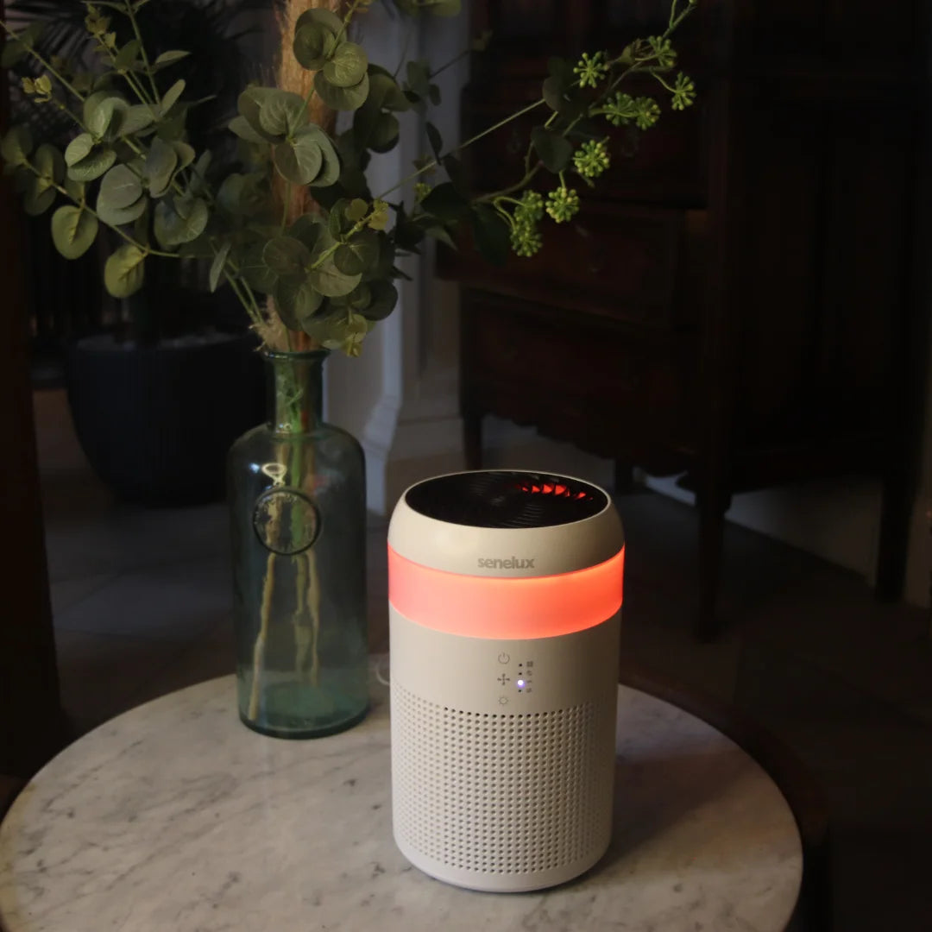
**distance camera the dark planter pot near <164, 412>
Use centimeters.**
349.2cm or so.

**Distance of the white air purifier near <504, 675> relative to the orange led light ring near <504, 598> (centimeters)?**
5.4cm or so.

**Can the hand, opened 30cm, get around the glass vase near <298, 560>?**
yes

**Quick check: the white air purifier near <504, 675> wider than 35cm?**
no

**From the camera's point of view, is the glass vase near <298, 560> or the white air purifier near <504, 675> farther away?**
It's the glass vase.

